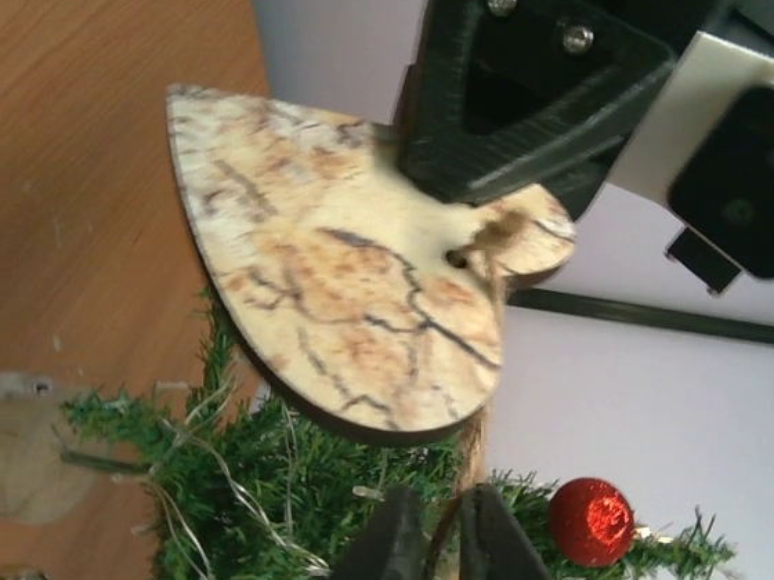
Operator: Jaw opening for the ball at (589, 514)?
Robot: 4.7cm
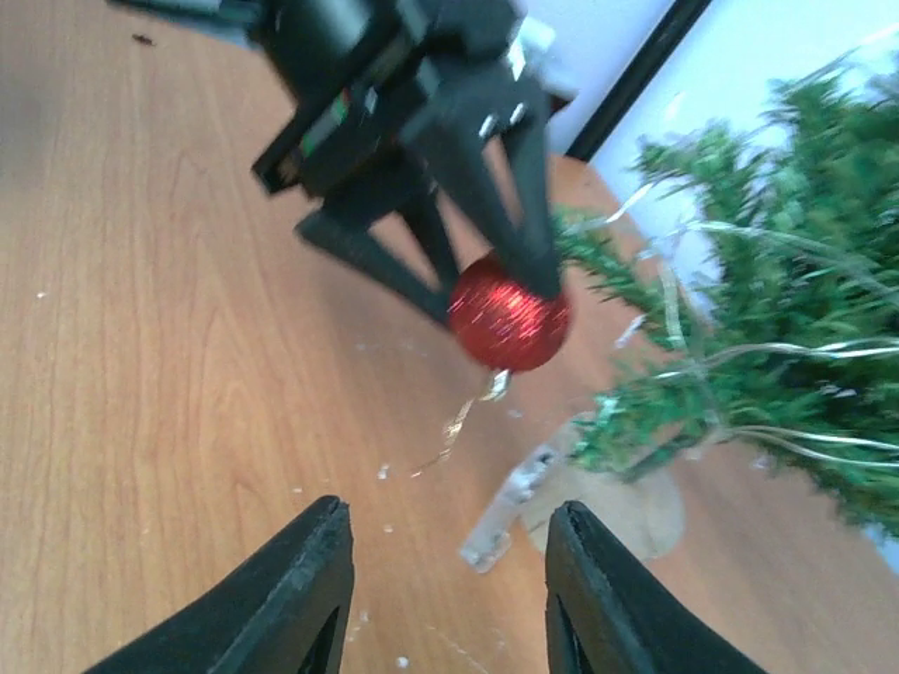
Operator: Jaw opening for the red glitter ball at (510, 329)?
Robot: 4.6cm
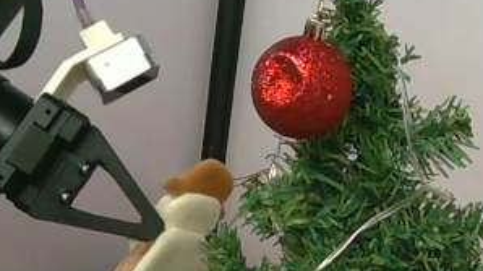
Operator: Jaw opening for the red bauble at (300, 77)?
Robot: 4.6cm
